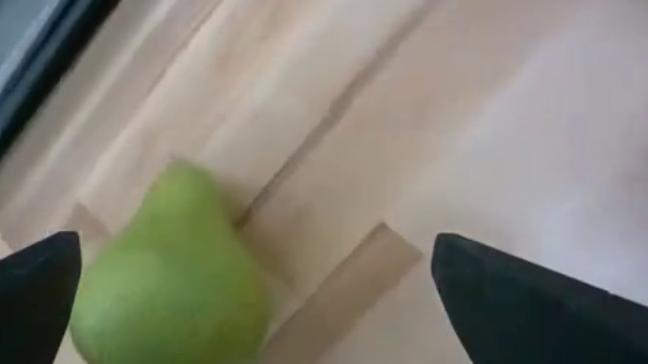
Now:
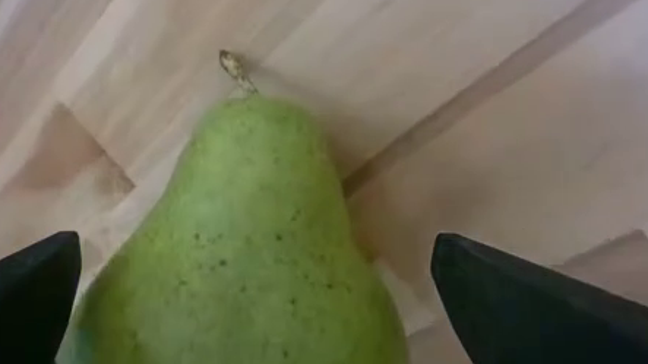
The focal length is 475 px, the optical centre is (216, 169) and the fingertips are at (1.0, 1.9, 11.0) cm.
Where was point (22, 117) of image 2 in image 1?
[54, 211]
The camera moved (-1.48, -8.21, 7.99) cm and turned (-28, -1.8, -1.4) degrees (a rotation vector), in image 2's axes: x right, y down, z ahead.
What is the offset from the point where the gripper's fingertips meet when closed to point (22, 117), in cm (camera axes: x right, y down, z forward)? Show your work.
In image 1: (54, 211)
Lens distortion: small
Corrected for the turn = (54, 211) rotated by (28, 1.8, 1.4) degrees = (60, -36)
Parallax in y = -36 - 117 = -153 px
Pixels from centre = -36 - 169 = -205 px
Depth = (focal length * move down - pixels from centre * move ahead) / parallax = (475 * (-8.21) - (-205) * 7.99) / (-153) = (-3899.75 - (-1637.95)) / (-153) = -2261.8 / (-153) = 14.8 cm
Right of the camera = (x - centre x) * depth / focal length = (22 - 216) * 14.8 / 475 = -6.0 cm
Down from the camera = (y - centre y) * depth / focal length = (117 - 169) * 14.8 / 475 = -1.6 cm
From the fingertips = (right, down, depth) - fingertips = (-6.0, -1.6, 14.8) - (1.0, 1.9, 11.0) = (-7.0, -3.5, 3.8) cm
Between the fingers? no
